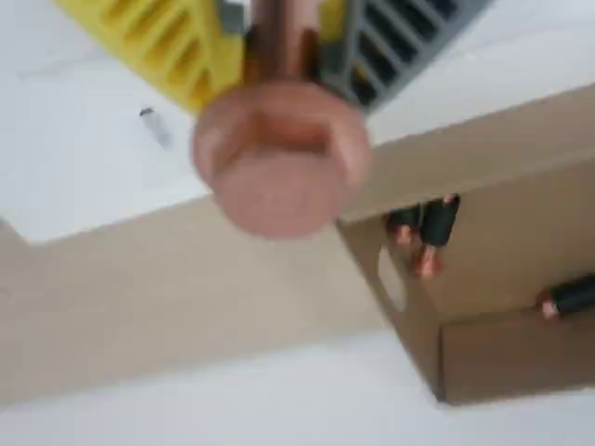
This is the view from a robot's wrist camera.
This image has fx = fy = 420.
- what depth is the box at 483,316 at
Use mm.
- 372 millimetres or so.
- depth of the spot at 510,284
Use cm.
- 36.3 centimetres, roughly.
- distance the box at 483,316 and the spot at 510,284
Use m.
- It comes to 0.036 metres.
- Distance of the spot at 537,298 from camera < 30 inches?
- yes
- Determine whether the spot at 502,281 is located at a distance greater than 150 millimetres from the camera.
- yes
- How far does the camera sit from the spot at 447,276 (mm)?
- Looks like 365 millimetres.
